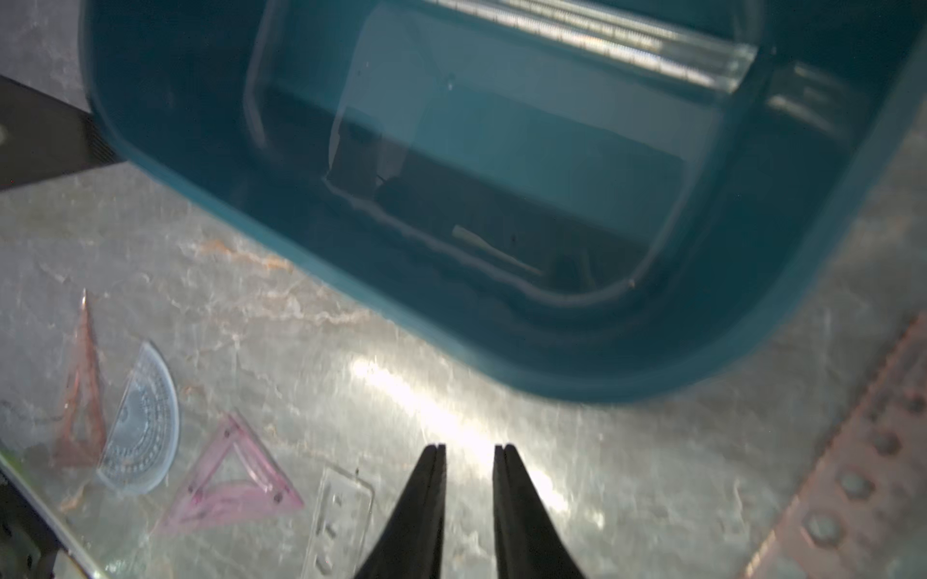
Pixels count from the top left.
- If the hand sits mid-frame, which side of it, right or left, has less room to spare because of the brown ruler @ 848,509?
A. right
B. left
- A.
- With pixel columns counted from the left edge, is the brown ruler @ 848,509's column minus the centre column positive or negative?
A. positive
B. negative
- A.
